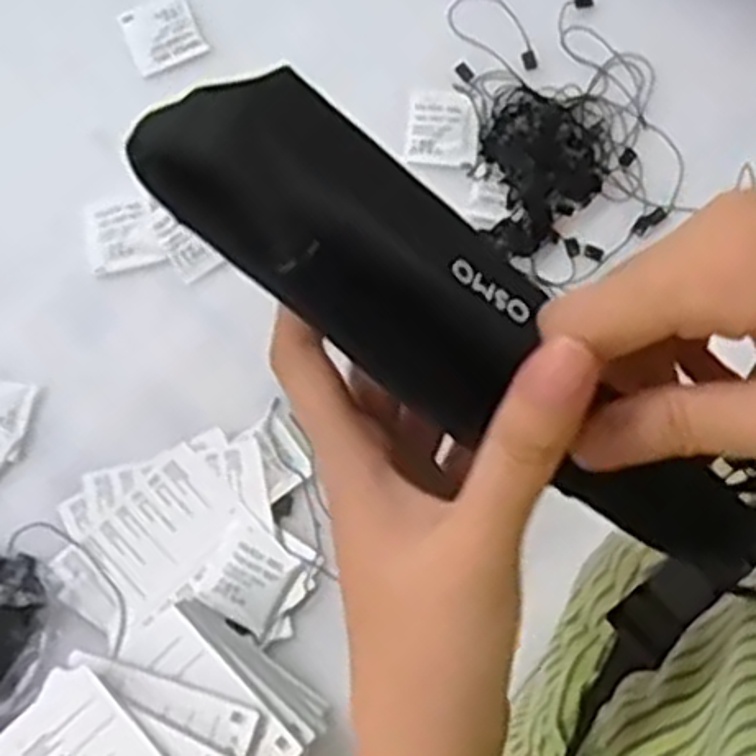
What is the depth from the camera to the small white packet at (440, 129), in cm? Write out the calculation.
Edge pixels: (440, 90), (440, 167)
Real size parallel to the image plane ≈ 4.2 cm
Size in pixels = 167 − 90 = 77 px
Focal length ≈ 1080 px
Distance from the camera = focal length × real size ÷ size in pixels = 1080 × 4.2 ÷ 77 = 58.9 cm
